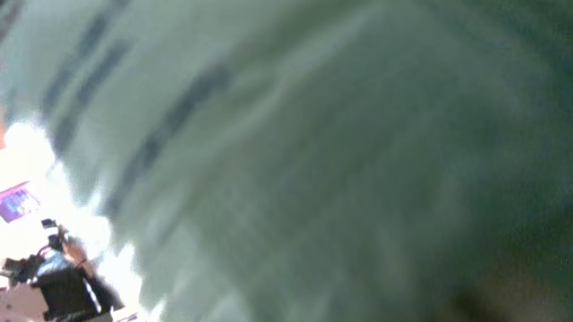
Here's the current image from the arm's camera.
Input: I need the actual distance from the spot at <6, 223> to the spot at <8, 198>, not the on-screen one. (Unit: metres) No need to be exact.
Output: 0.15 m
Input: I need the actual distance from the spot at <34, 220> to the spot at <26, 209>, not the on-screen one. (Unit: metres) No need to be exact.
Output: 0.08 m
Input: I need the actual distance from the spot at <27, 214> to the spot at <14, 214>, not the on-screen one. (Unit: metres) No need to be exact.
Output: 0.07 m
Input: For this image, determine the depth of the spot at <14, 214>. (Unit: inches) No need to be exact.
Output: 84 in
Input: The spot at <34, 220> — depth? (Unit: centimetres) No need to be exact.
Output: 217 cm
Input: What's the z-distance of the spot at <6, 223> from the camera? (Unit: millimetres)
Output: 2115 mm
